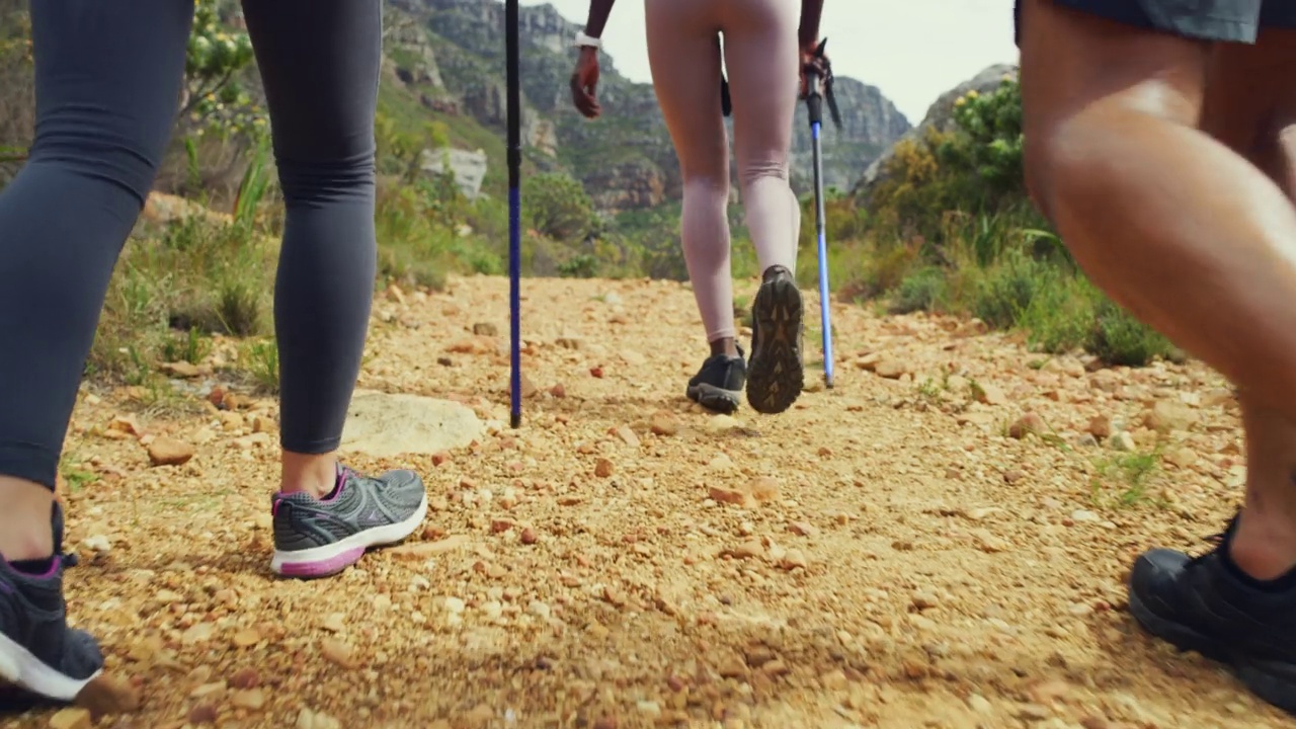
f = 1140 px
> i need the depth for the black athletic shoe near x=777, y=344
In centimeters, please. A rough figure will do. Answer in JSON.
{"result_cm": 194}
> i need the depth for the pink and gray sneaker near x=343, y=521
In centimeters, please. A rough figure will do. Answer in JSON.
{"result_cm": 148}
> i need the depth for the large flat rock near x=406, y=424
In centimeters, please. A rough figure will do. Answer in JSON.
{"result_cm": 203}
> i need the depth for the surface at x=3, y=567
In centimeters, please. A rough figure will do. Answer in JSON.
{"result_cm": 115}
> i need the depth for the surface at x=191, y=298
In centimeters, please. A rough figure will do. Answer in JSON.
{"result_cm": 264}
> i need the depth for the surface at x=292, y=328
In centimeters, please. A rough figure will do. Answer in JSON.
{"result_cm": 142}
